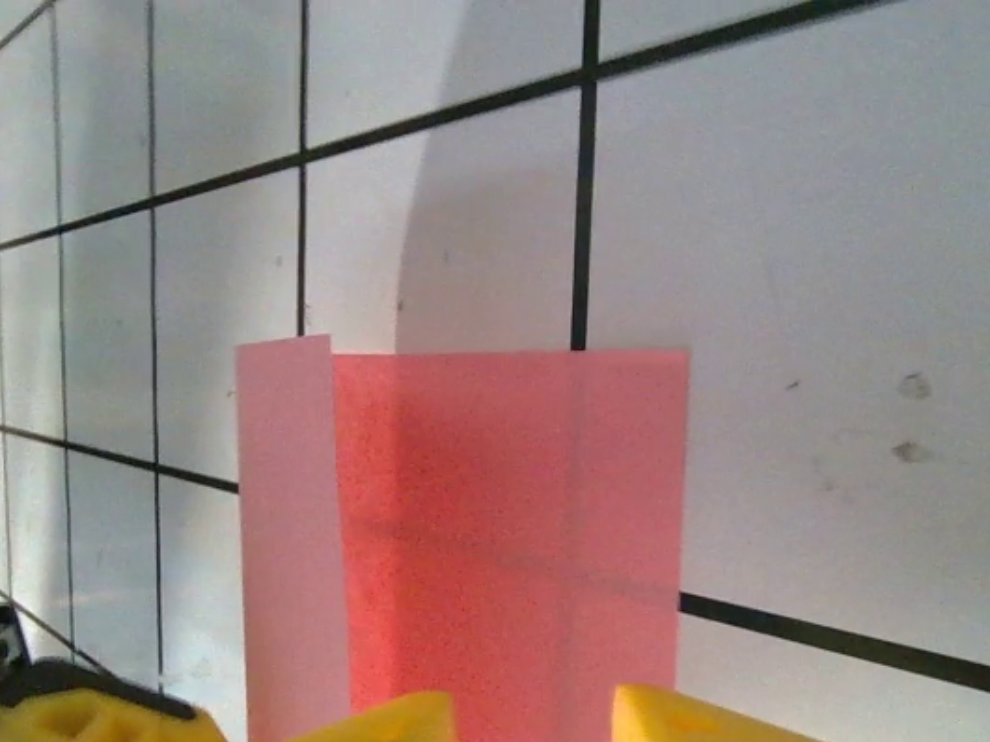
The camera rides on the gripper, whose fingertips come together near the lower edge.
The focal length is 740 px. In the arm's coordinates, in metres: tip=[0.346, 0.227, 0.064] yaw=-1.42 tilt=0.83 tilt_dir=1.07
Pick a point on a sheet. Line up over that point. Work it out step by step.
Sheet: pixel (496, 504)
Where the gripper would land: (721, 643)
Offset right in the picture ≈ -0.053 m
Offset up in the picture ≈ 0.023 m
Picture right, in the arm's axes = (cos(yaw), sin(yaw)) = (cos(-1.42), sin(-1.42)) = (0.150, -0.989)
Picture up, in the arm's axes = (-sin(yaw), cos(yaw)) = (0.989, 0.150)
Move = offset right × picture right + offset up × picture up = -0.053 × (0.150, -0.989) + 0.023 × (0.989, 0.150) = (0.015, 0.056) m
Target = tip + move = (0.346, 0.227) + (0.015, 0.056) = (0.361, 0.283) m
Distance to move = √(0.015² + 0.056²) = 0.058 m
Already lined up (within 0.02 m)? 0.058 ≥ 0.02, so no
